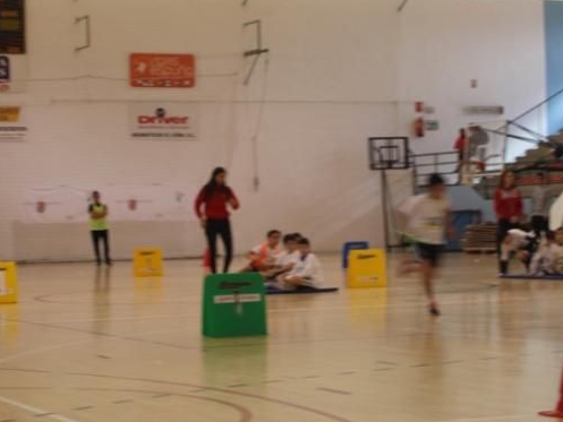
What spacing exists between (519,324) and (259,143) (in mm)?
24385

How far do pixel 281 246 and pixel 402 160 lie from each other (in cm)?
1595

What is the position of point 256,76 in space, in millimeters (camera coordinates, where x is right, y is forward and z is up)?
(-728, 38074, 3942)

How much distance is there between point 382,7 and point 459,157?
517 centimetres

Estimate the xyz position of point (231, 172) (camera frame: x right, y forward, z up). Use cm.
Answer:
(-144, 3770, 112)

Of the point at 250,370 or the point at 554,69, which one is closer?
the point at 250,370

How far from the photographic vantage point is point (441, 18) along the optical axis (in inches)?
1594

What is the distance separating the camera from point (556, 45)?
41979mm

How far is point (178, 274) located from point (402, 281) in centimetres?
620

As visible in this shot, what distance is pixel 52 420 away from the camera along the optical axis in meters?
8.16

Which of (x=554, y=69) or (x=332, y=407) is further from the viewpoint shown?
(x=554, y=69)

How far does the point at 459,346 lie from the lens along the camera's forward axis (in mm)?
11991

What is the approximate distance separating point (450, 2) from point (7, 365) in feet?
102

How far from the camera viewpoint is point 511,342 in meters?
12.3

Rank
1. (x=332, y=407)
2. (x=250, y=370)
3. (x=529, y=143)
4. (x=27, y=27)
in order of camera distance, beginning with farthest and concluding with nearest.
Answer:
1. (x=529, y=143)
2. (x=27, y=27)
3. (x=250, y=370)
4. (x=332, y=407)

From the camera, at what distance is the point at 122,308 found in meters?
17.9

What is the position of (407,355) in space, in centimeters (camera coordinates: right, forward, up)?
(110, 1135, -127)

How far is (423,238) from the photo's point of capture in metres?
16.0

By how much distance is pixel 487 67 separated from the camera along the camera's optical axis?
4116 cm

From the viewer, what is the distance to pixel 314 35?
38.7m

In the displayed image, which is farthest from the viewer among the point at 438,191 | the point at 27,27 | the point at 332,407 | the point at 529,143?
the point at 529,143

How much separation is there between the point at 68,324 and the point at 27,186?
2039 cm

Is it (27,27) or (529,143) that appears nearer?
(27,27)
